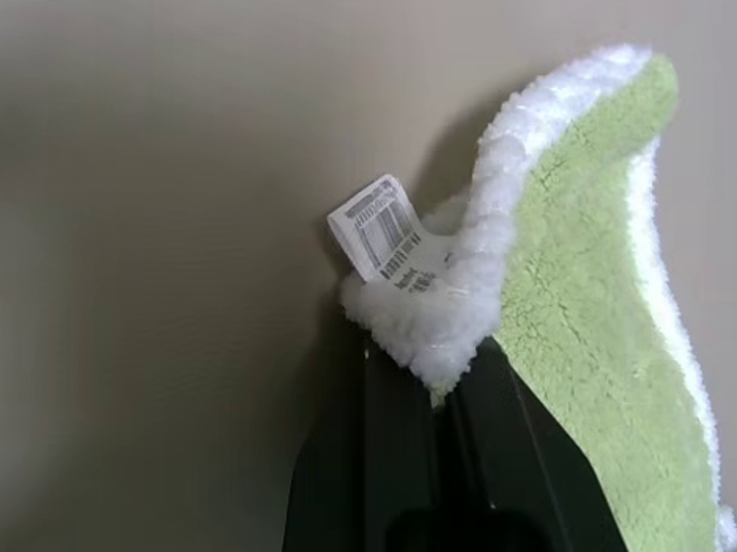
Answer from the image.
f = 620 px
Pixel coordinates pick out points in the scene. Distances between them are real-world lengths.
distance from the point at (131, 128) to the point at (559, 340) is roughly 8.4 centimeters
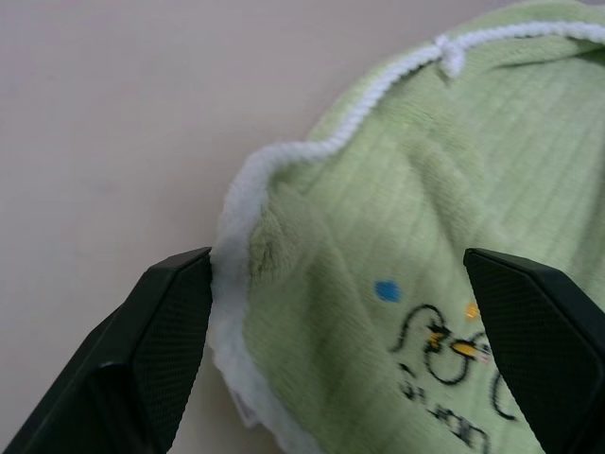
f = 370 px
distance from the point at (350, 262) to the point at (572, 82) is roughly 16.6 centimeters
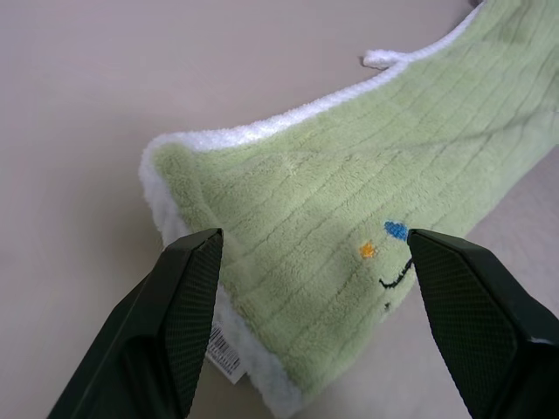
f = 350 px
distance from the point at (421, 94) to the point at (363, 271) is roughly 13.2 centimeters
